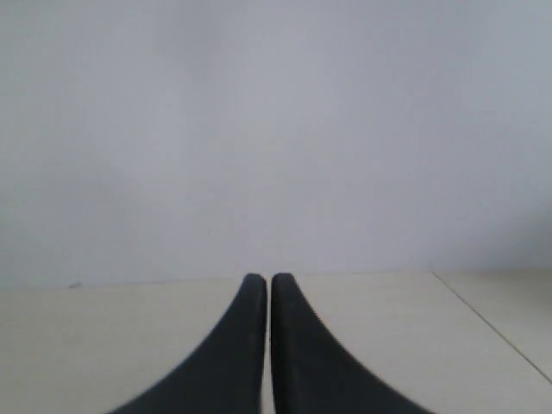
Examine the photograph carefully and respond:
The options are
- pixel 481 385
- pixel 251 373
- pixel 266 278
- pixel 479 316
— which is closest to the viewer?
pixel 251 373

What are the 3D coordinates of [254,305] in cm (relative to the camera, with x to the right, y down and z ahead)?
(-0.4, 2.6, 9.6)

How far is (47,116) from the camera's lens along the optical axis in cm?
60.7

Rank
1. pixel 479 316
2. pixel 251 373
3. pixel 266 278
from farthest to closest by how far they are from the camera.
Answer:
pixel 266 278
pixel 479 316
pixel 251 373

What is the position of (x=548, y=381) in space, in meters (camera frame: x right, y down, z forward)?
(0.302, 0.211, 0.472)

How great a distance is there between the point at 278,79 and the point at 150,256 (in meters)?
0.34

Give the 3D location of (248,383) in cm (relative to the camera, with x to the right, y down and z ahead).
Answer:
(-0.4, 3.0, 6.6)

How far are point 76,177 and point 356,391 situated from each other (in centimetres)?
64.8

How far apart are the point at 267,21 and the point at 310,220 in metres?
0.31

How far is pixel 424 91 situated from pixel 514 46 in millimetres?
145

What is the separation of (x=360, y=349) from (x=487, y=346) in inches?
6.31

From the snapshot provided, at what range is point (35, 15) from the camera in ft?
1.87

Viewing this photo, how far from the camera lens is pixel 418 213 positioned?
707mm

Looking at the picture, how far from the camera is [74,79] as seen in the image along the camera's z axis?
0.60m

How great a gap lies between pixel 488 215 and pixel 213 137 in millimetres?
475

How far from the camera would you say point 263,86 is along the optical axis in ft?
2.04

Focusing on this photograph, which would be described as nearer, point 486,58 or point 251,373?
point 251,373

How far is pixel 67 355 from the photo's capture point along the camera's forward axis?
51.4 centimetres

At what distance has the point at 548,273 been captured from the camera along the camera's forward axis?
29.74 inches

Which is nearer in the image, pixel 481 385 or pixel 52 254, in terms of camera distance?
pixel 481 385

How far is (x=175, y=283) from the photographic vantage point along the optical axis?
705 mm

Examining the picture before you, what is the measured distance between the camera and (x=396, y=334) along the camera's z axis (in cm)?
56.2

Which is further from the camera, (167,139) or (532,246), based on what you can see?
(532,246)
